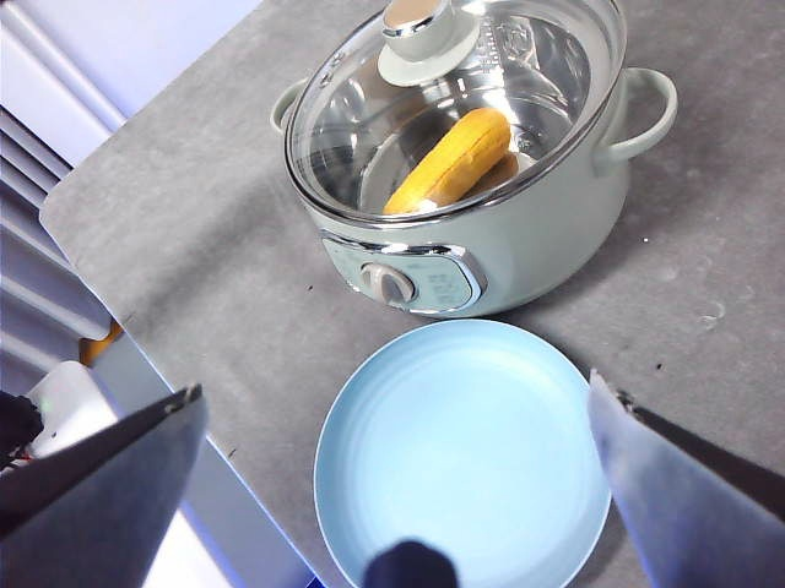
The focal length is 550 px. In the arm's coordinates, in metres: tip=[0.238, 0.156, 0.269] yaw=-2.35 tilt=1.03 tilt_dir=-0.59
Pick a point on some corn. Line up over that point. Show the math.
Corn: at (470, 150)
Going straight down, the gripper lands at: (521, 578)
Gap right in the picture ≈ 0.004 m
Gap up in the picture ≈ 0.279 m
Picture right, in the arm's axes = (cos(yaw), sin(yaw)) = (cos(-2.35), sin(-2.35)) = (-0.703, -0.711)
Picture up, in the arm's axes = (-sin(yaw), cos(yaw)) = (0.711, -0.703)
Move = gap right · picture right + gap up · picture up = 0.004 · (-0.703, -0.711) + 0.279 · (0.711, -0.703) = (0.196, -0.199) m
Target = tip + move = (0.238, 0.156) + (0.196, -0.199) = (0.434, -0.043) m
Distance to move = √(0.196² + (-0.199)²) = 0.279 m
Already lined up (within 0.02 m)? 0.279 ≥ 0.02, so no
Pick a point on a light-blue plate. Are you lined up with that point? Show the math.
Light-blue plate: at (456, 446)
Going straight down, the gripper lands at: (521, 578)
Gap right in the picture ≈ -0.035 m
Gap up in the picture ≈ 0.084 m
Picture right, in the arm's axes = (cos(yaw), sin(yaw)) = (cos(-2.35), sin(-2.35)) = (-0.703, -0.711)
Picture up, in the arm's axes = (-sin(yaw), cos(yaw)) = (0.711, -0.703)
Move = gap right · picture right + gap up · picture up = -0.035 · (-0.703, -0.711) + 0.084 · (0.711, -0.703) = (0.084, -0.034) m
Target = tip + move = (0.238, 0.156) + (0.084, -0.034) = (0.322, 0.122) m
Distance to move = √(0.084² + (-0.034)²) = 0.091 m
Lined up (within 0.02 m)? 0.091 ≥ 0.02, so no
